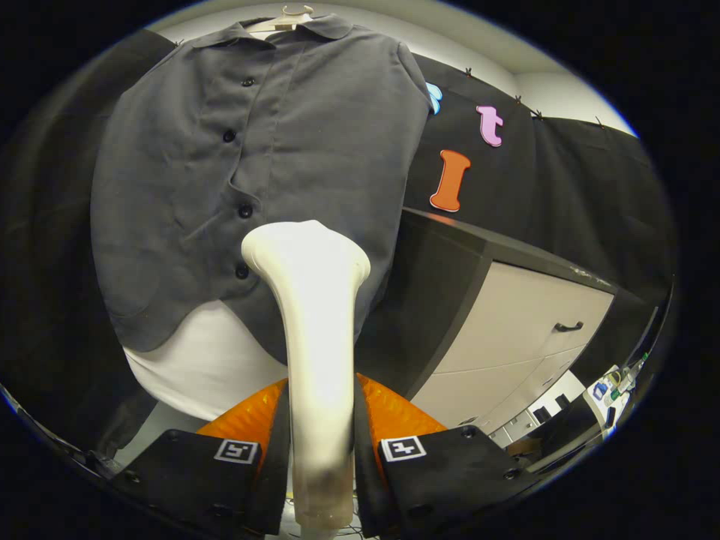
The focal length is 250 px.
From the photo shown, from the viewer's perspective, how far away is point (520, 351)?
0.996ft

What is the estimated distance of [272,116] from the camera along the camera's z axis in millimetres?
226

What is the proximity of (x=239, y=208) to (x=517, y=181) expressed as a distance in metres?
1.457

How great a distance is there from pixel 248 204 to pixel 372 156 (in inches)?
6.12

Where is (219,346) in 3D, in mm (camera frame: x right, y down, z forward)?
(-187, 118, 277)

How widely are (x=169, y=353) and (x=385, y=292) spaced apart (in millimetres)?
336

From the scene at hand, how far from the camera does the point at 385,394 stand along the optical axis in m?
0.115

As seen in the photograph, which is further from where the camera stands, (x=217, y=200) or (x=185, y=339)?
(x=185, y=339)

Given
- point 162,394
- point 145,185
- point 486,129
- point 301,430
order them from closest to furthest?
point 301,430 < point 145,185 < point 162,394 < point 486,129

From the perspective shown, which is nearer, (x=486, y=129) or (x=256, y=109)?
(x=256, y=109)

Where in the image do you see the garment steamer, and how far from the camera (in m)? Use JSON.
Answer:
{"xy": [316, 330], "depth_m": 0.124}

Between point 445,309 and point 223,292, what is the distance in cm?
24.9

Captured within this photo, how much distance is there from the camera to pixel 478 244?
200 millimetres

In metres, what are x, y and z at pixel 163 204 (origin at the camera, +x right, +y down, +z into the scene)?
(-0.237, -0.098, 0.220)

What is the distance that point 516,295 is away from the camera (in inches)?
9.34

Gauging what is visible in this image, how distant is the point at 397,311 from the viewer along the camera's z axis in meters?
0.308

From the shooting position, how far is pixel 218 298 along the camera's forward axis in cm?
26.2

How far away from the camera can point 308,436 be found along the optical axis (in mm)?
88
